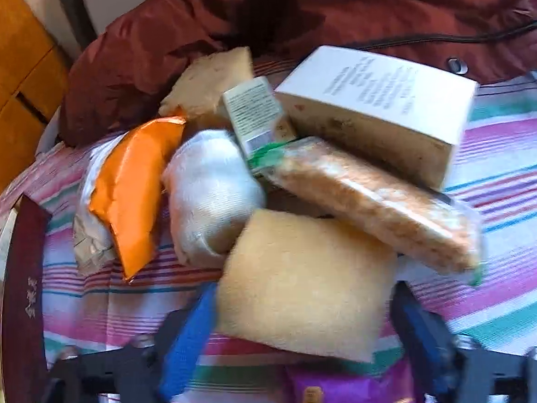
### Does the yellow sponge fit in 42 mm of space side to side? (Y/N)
N

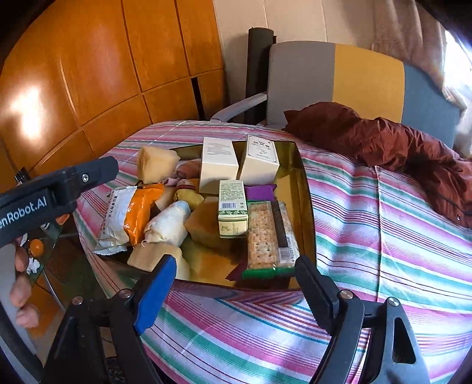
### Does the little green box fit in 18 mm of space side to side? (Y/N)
N

